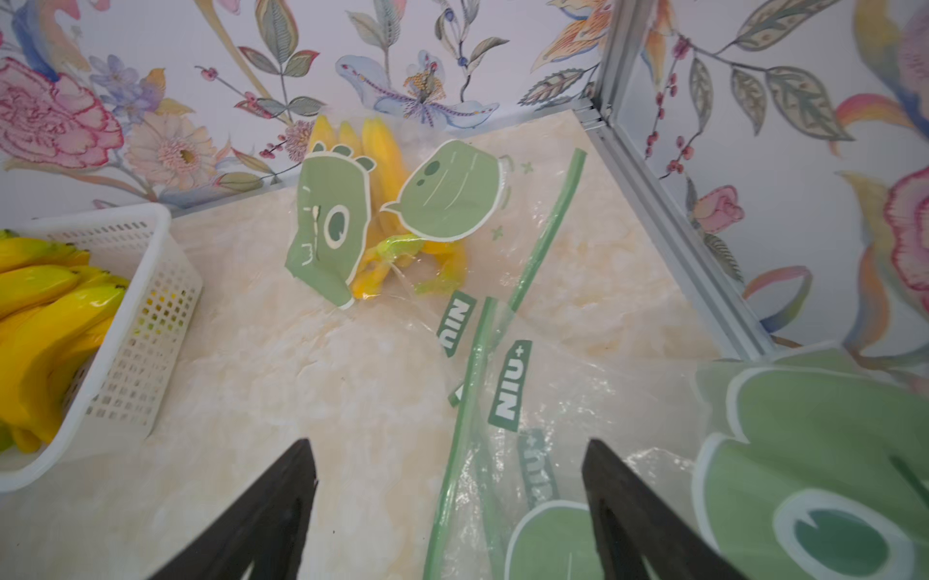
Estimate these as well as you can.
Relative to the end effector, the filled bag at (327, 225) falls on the left.
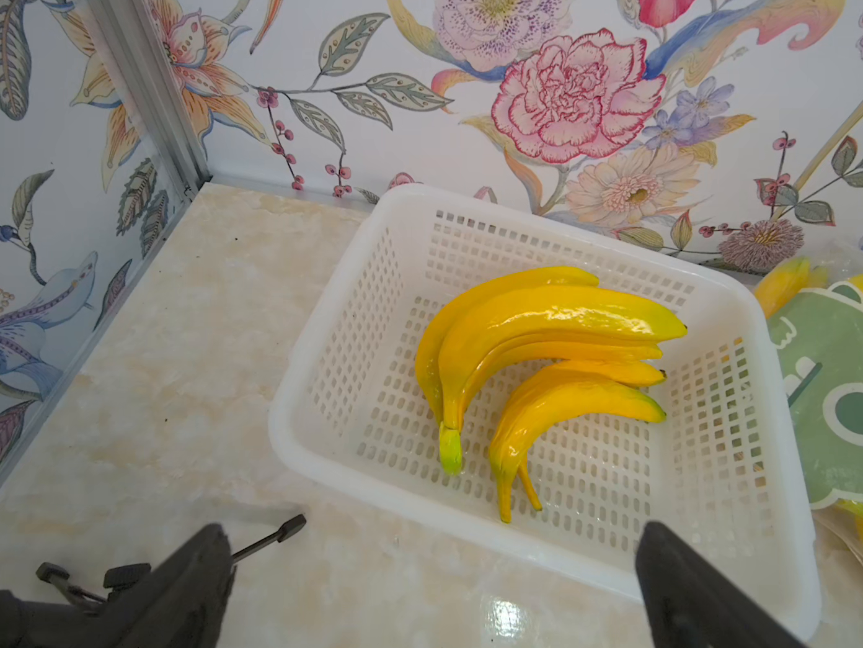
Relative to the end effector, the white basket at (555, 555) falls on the right.
